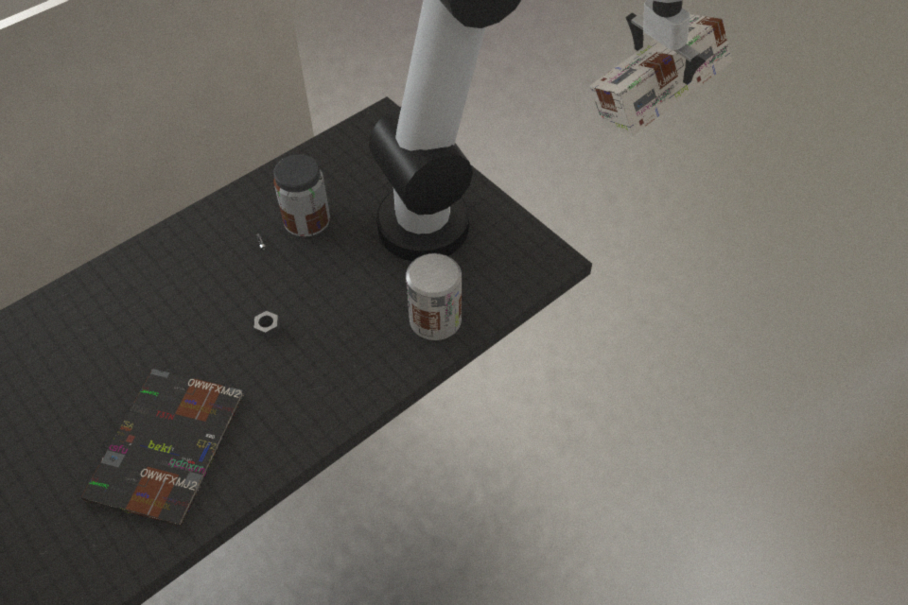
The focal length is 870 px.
<question>Please report the distance between the lens and the jar. (in feet)</question>
<answer>4.2</answer>
<question>Need depth of the nut from the camera. (in feet)</question>
<answer>4.1</answer>
<question>How long is it, the jar? (in feet)</question>
<answer>0.4</answer>
<question>is the can over 0.1 feet wide
Yes or no?</question>
<answer>Yes.</answer>
<question>Tell me the distance between the box at (658, 77) and the nut at (264, 319). (in feet)</question>
<answer>2.2</answer>
<question>Okay, and how long is the can? (in feet)</question>
<answer>0.4</answer>
